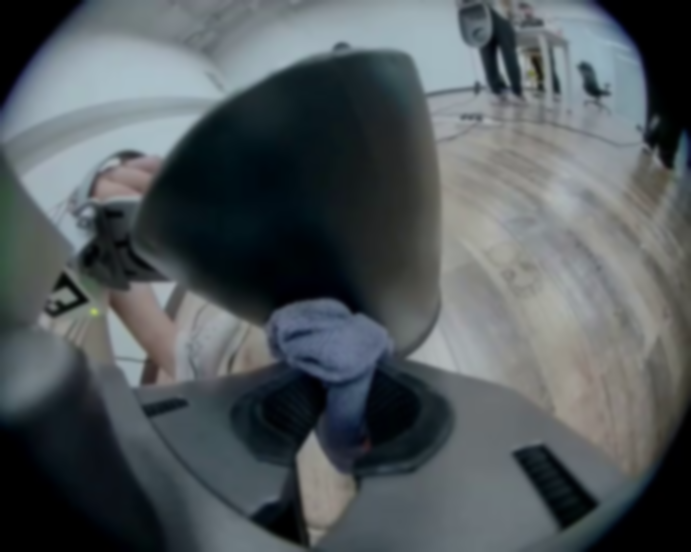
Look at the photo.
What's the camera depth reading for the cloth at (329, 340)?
78 millimetres
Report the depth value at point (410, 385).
61 millimetres
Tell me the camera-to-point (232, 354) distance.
324 millimetres
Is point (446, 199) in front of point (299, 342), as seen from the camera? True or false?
false
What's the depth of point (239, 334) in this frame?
338 millimetres
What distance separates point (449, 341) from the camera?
179 millimetres
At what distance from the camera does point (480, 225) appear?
246 millimetres
